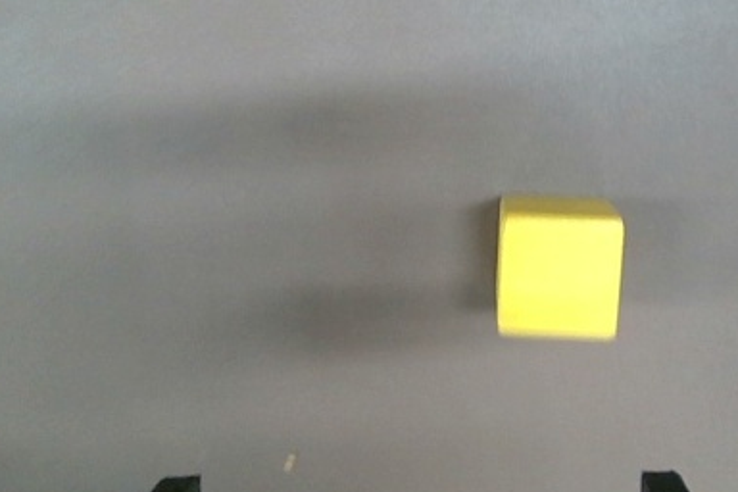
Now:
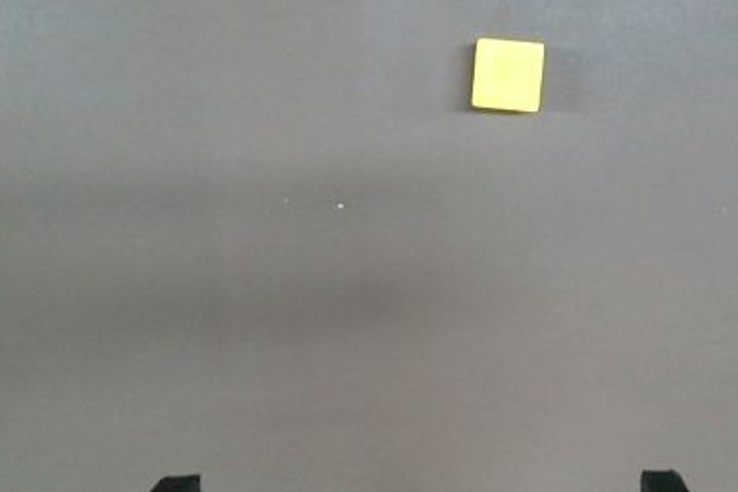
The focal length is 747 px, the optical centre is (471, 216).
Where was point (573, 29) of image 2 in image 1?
[663, 167]
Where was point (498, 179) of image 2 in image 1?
[546, 408]
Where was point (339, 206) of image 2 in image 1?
[291, 458]
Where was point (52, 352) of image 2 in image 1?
out of view
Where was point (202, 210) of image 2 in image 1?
[77, 471]
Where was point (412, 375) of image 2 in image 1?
out of view
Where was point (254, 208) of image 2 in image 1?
[158, 465]
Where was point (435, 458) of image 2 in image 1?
out of view
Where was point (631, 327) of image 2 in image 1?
out of view
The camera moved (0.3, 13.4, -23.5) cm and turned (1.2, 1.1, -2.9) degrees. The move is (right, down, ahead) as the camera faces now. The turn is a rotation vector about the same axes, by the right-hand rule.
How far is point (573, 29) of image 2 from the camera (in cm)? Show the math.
Same point in image 1: (663, 167)
Lens distortion: small
Corrected for the turn = (663, 167) rotated by (-1.2, -1.1, 2.9) degrees = (649, 192)
Disparity in y = 192 − 29 = 163 px
Pixels from centre = 192 − 216 = -24 px
Depth = (focal length × move down − pixels from centre × move ahead) / disparity = (747 × 13.4 − (-24) × (-23.5)) / 163 = (10009.8 − 564) / 163 = 9445.8 / 163 = 57.9 cm
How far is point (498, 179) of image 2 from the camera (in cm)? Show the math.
Same point in image 1: (546, 408)
Lens distortion: small
Corrected for the turn = (546, 408) rotated by (-1.2, -1.1, 2.9) degrees = (522, 428)
Disparity in y = 428 − 179 = 249 px
Pixels from centre = 428 − 216 = 212 px
Depth = (focal length × move down − pixels from centre × move ahead) / disparity = (747 × 13.4 − 212 × (-23.5)) / 249 = (10009.8 − (-4982)) / 249 = 14991.8 / 249 = 60.2 cm
